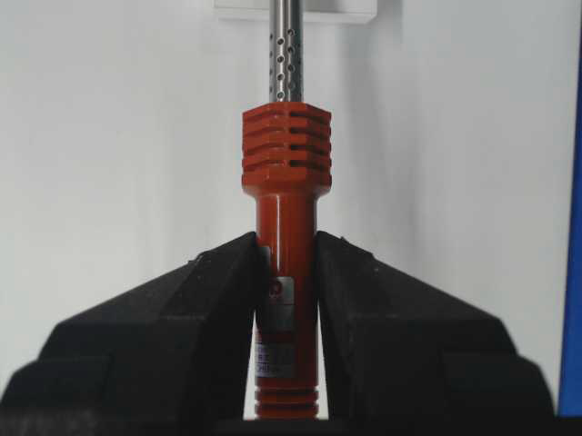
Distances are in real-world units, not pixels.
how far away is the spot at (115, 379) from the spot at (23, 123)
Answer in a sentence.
The estimated distance from the spot at (115, 379) to the spot at (23, 123) is 6.6 in.
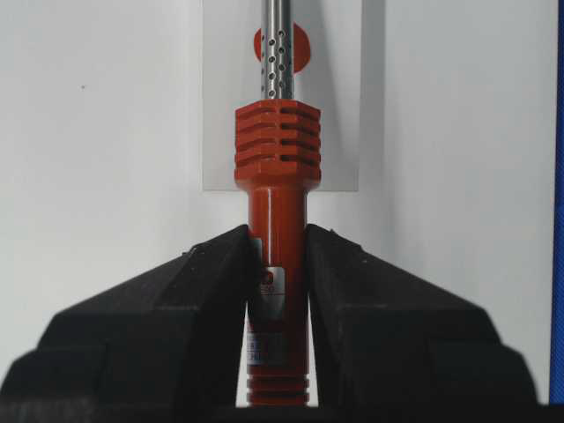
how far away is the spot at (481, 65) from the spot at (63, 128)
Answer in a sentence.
The estimated distance from the spot at (481, 65) to the spot at (63, 128) is 6.4 in.
